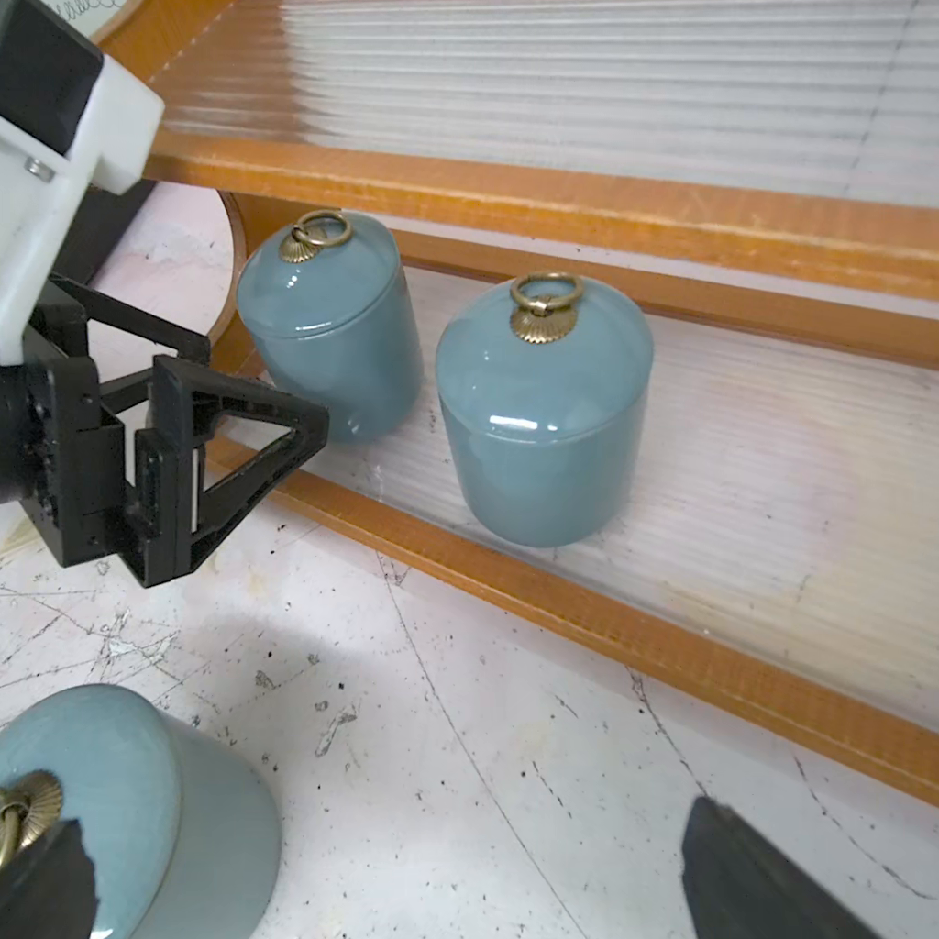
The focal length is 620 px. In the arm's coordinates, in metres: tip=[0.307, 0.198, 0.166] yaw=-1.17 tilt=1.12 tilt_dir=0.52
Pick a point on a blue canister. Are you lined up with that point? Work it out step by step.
Blue canister: pixel (547, 350)
Going straight down, the gripper lands at: (483, 928)
Error right in the picture ≈ 0.045 m
Error up in the picture ≈ 0.142 m
Picture right, in the arm's axes = (cos(yaw), sin(yaw)) = (cos(-1.17), sin(-1.17)) = (0.390, -0.921)
Picture up, in the arm's axes = (-sin(yaw), cos(yaw)) = (0.921, 0.390)
Move = error right · picture right + error up · picture up = 0.045 · (0.390, -0.921) + 0.142 · (0.921, 0.390) = (0.148, 0.014) m
Target = tip + move = (0.307, 0.198) + (0.148, 0.014) = (0.455, 0.212) m
Length of the move = √(0.148² + 0.014²) = 0.149 m
Lined up (within 0.02 m)? 0.149 ≥ 0.02, so no
